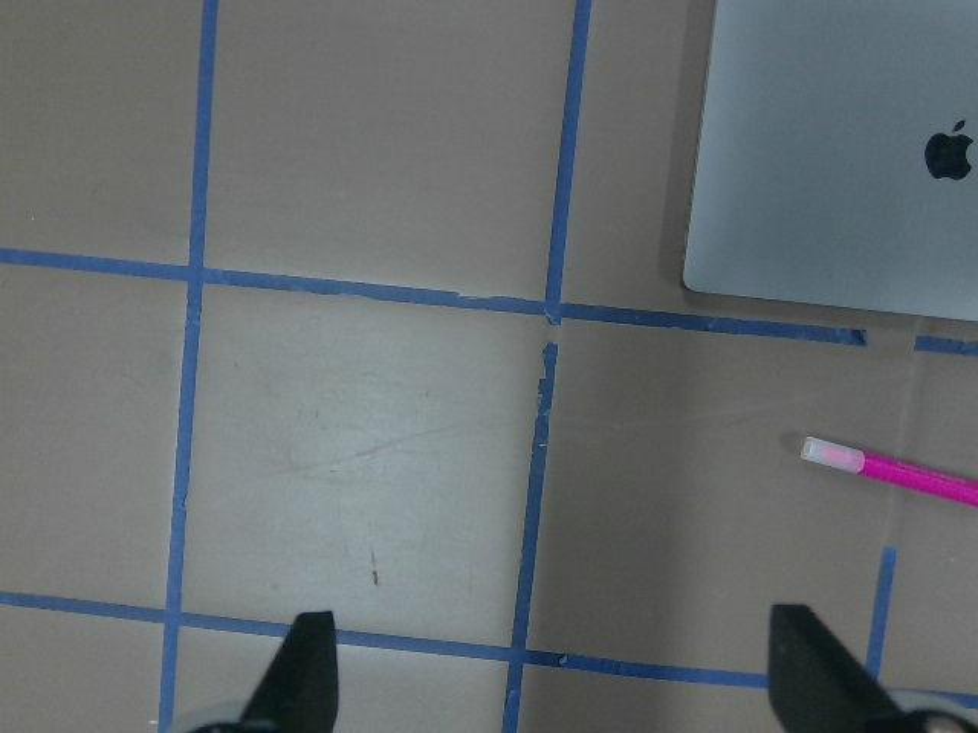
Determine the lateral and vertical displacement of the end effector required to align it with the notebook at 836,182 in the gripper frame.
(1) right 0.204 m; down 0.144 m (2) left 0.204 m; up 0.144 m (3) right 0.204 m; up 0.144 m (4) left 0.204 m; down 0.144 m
(3)
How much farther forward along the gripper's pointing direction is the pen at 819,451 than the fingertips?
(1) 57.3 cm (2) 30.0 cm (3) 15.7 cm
(2)
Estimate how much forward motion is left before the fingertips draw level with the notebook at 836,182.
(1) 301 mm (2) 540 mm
(1)
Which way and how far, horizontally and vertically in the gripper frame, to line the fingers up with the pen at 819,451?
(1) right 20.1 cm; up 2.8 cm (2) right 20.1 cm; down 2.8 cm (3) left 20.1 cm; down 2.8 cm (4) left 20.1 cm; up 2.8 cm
(2)
